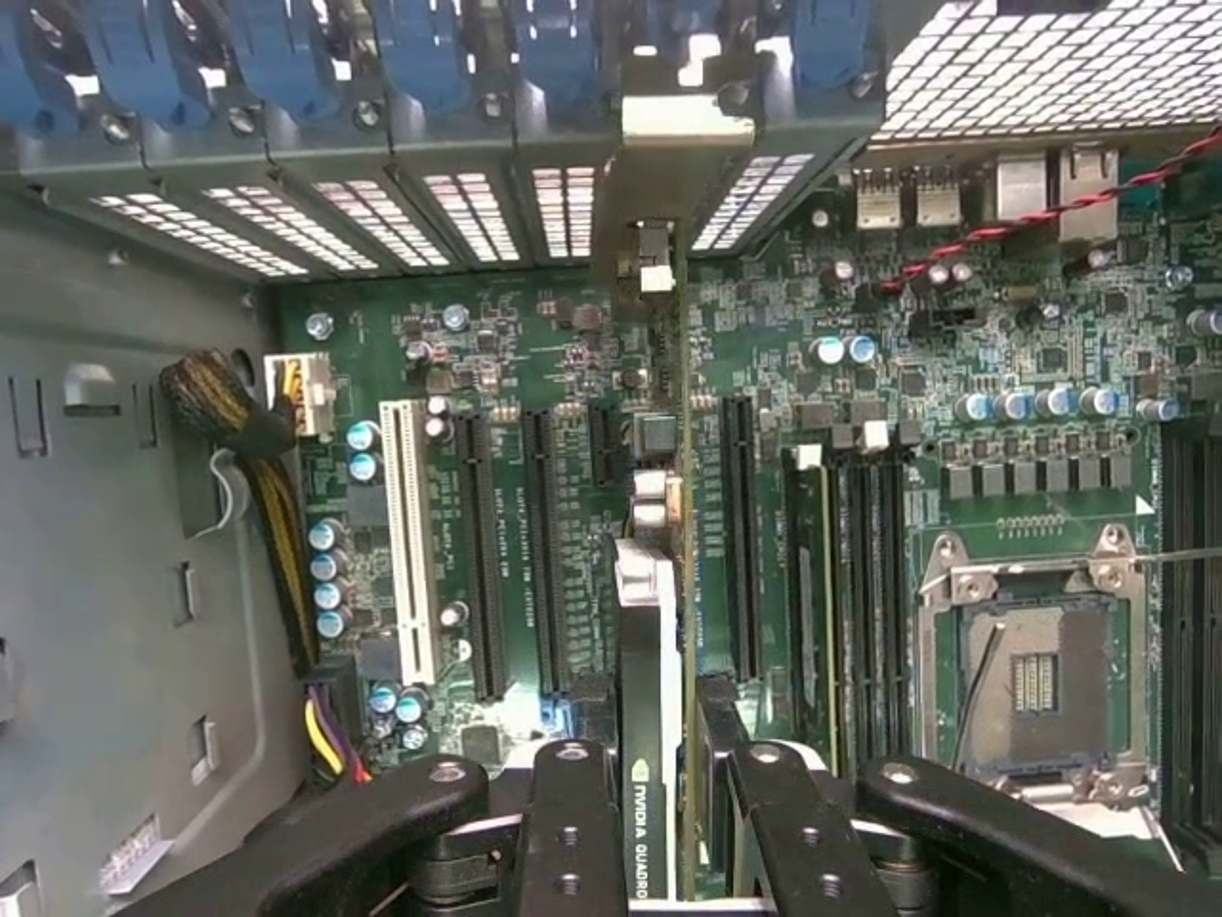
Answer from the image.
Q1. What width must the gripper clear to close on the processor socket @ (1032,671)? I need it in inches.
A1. My estimate is 3.1 in.

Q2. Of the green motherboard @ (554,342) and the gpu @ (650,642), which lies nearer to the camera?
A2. The gpu sits closer.

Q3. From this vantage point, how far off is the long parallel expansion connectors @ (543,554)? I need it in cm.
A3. The camera is 23.6 cm from the long parallel expansion connectors @ (543,554).

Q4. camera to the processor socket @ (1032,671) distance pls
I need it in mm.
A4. It's about 245 mm away.

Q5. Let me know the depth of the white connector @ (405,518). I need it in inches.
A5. Roughly 8.8 in from the viewpoint.

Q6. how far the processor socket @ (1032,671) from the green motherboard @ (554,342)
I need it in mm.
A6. Looks like 189 mm.

